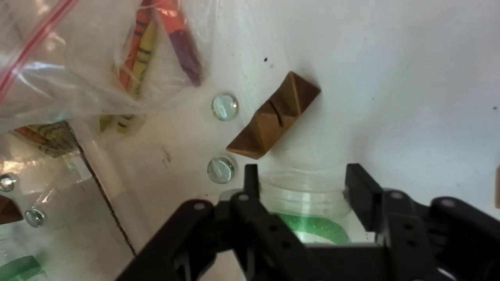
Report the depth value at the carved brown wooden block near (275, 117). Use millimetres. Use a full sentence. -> The estimated depth of the carved brown wooden block near (275, 117) from the camera is 166 millimetres.
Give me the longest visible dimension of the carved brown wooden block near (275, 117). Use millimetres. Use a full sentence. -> In real life, the carved brown wooden block near (275, 117) is about 59 millimetres long.
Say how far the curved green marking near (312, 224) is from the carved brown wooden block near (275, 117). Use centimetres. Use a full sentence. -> The 3D distance between the curved green marking near (312, 224) and the carved brown wooden block near (275, 117) comes to 7.9 centimetres.
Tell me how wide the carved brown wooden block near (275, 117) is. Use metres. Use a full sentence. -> A gripper closing on the carved brown wooden block near (275, 117) needs an opening of about 0.021 metres.
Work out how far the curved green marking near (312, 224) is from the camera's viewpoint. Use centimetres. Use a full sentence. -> From the viewpoint of this photo, the curved green marking near (312, 224) is 19.2 centimetres away.
